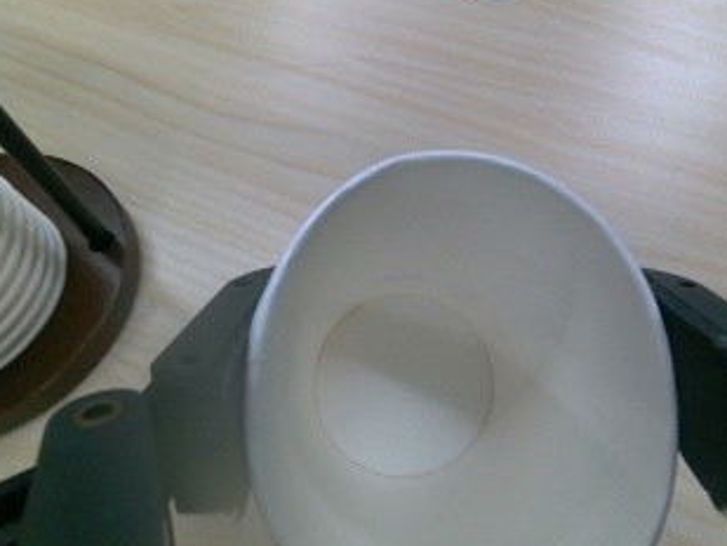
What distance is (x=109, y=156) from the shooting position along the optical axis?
0.216 metres

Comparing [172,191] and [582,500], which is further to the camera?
[172,191]

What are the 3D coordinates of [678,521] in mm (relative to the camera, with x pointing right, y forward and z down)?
(91, 139, 71)

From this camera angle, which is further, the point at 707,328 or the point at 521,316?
the point at 521,316

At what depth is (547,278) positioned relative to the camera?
9.4cm

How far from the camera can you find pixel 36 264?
0.534ft

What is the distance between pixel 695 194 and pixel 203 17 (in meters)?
0.237

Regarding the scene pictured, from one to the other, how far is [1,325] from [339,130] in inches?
5.27

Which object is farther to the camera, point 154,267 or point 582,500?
point 154,267

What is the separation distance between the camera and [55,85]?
237 millimetres

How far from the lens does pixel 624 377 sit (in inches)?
3.23

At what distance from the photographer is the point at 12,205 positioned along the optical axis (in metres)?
0.156

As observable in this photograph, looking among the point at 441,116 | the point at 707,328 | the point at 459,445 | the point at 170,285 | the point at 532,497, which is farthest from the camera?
the point at 441,116

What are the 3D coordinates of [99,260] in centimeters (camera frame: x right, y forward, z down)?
(-8.8, 18.0, -0.4)

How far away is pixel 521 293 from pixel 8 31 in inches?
10.90

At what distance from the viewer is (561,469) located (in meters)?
0.092

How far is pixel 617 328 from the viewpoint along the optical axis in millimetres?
83

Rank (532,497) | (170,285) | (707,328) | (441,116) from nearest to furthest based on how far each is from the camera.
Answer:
(707,328)
(532,497)
(170,285)
(441,116)

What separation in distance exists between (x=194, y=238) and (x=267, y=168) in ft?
0.132

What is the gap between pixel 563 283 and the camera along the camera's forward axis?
0.301ft

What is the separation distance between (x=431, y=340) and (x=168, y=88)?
17.1 centimetres

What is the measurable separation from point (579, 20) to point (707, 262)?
0.455ft

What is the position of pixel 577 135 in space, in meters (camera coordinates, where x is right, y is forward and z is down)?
(0.090, 0.207, -0.058)
